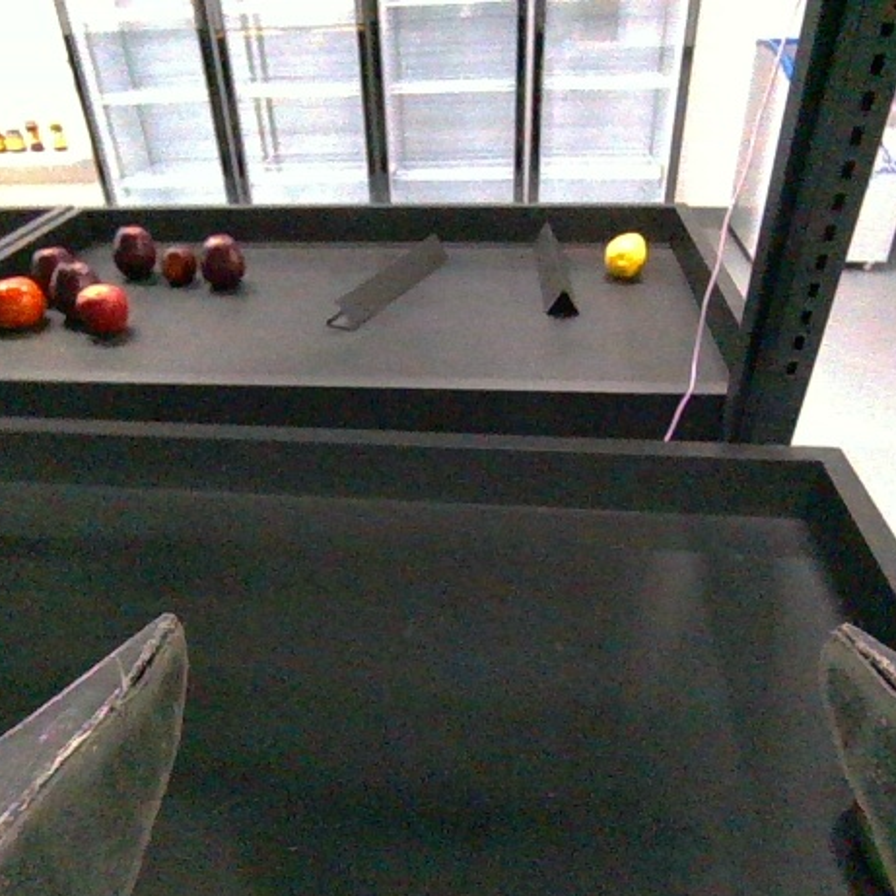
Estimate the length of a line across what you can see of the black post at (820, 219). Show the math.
Real size ≈ 7.0 cm
Edges: (769, 203), (852, 229)
Apparent size = √((852 − 769)² + (229 − 203)²) = 87 px
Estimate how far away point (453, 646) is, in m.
0.627
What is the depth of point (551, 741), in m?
0.550
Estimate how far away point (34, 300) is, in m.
1.207
